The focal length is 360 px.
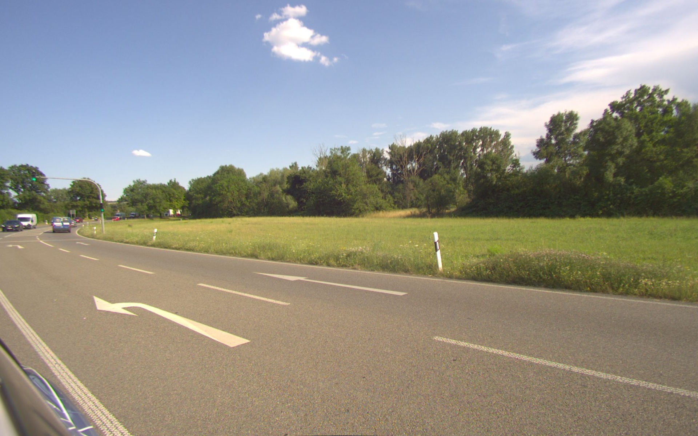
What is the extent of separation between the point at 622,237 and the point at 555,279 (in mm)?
9557

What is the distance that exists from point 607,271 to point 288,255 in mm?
9356

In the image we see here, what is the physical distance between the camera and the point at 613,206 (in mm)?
32763

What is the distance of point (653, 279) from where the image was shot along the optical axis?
665cm

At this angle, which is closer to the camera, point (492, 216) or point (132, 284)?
point (132, 284)

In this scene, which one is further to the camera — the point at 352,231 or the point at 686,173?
the point at 686,173

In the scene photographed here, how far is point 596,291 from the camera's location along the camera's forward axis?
673cm

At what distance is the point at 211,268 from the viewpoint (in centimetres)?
1122

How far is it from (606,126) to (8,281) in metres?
43.0

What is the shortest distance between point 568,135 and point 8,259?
48.4 metres

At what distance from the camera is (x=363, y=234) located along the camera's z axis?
21178mm

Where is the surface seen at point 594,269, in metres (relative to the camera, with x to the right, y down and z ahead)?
(4.86, 0.99, 7.02)

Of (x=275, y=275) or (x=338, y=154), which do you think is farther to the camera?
(x=338, y=154)

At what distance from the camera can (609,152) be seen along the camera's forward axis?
111ft

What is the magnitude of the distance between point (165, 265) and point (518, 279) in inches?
427

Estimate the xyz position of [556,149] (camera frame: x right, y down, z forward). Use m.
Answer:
(24.40, -7.45, 41.48)

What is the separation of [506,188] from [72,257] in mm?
41507

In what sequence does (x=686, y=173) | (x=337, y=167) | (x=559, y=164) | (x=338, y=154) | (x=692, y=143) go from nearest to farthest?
(x=686, y=173), (x=692, y=143), (x=559, y=164), (x=337, y=167), (x=338, y=154)

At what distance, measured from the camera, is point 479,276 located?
8.14 m

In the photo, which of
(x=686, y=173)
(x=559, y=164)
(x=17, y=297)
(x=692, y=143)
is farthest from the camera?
(x=559, y=164)

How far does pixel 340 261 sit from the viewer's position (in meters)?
11.3

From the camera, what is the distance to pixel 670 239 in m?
12.6

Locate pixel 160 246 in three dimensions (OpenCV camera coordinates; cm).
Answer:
(-1063, 168, 2110)
